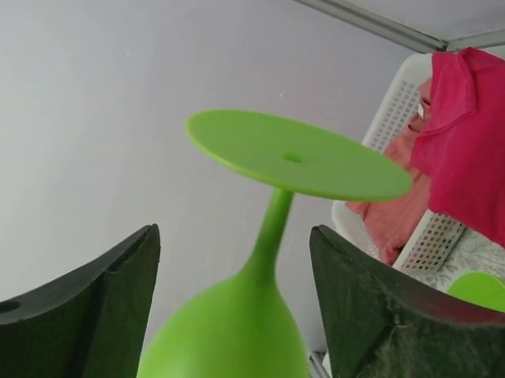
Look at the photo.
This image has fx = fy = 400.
1. State the lateral offset of the stem with respect to the gripper tips. Answer in cm. A rough figure will do. Digits only. Use signs: + is right.
1
